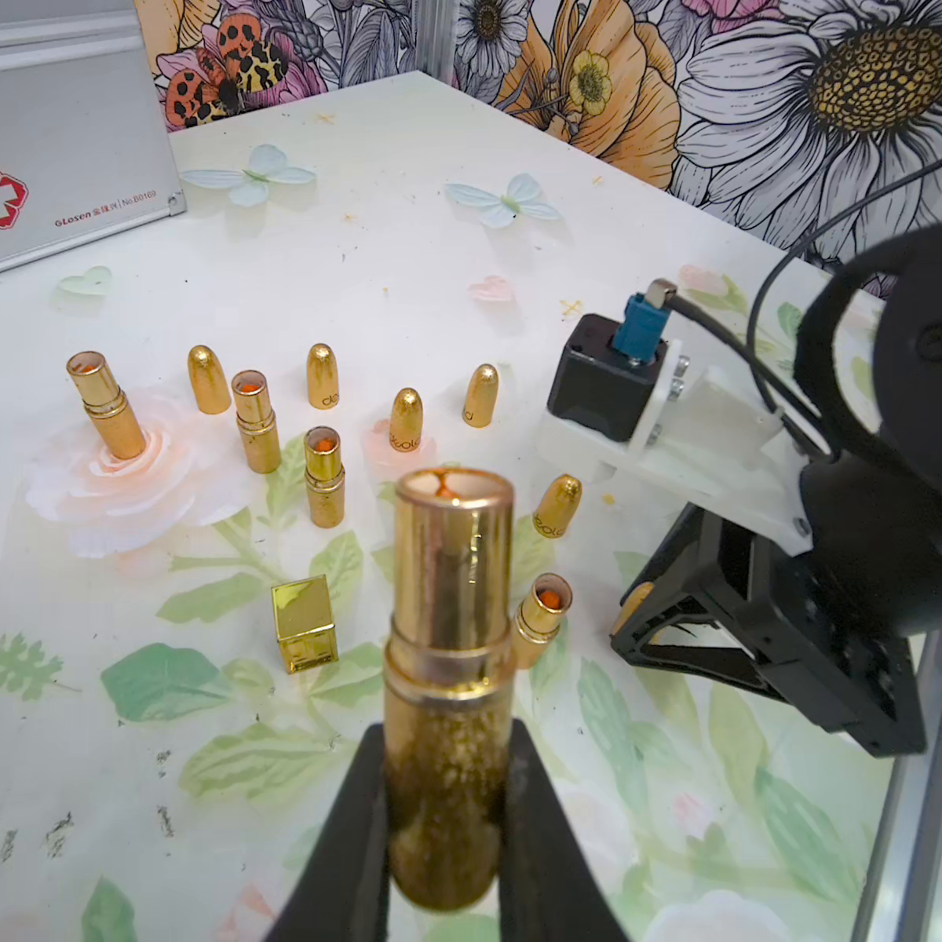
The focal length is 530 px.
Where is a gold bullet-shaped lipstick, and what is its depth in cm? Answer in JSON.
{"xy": [107, 403], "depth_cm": 27.1}
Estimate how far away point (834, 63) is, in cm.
49.2
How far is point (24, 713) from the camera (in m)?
0.219
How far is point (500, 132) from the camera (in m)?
0.631
